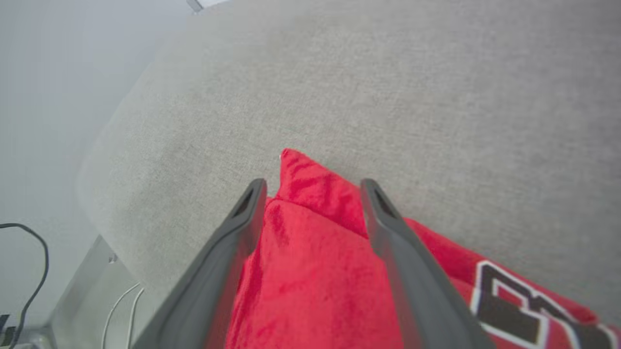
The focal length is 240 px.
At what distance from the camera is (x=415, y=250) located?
0.071 m

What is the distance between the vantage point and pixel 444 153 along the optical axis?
0.568 ft

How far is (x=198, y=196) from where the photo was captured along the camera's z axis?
0.260 meters

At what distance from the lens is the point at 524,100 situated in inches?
6.60

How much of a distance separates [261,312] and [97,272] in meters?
1.006

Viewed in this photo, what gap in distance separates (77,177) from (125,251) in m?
0.261

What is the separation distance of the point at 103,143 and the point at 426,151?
1.747 feet

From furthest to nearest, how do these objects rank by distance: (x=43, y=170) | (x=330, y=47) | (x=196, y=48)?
1. (x=43, y=170)
2. (x=196, y=48)
3. (x=330, y=47)

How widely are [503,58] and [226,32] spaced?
0.400m

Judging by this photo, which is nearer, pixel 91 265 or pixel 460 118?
pixel 460 118

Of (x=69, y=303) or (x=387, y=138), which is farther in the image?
(x=69, y=303)

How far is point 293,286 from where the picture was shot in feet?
0.522

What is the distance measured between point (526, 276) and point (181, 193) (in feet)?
1.014

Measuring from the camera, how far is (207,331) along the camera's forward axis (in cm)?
5.3

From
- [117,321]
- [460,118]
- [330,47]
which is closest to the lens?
[460,118]

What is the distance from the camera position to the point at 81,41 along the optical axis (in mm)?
583

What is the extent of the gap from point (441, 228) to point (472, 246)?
0.78 inches

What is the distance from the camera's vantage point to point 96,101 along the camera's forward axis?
644 millimetres

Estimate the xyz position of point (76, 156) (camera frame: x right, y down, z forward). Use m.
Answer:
(-0.656, -0.046, 0.644)

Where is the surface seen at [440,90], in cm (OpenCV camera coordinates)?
(11.0, -6.9, 19.6)

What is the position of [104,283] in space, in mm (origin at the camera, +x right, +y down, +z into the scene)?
(-731, 397, 813)

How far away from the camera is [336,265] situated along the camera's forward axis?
0.151m

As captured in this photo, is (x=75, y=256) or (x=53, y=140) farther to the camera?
(x=75, y=256)
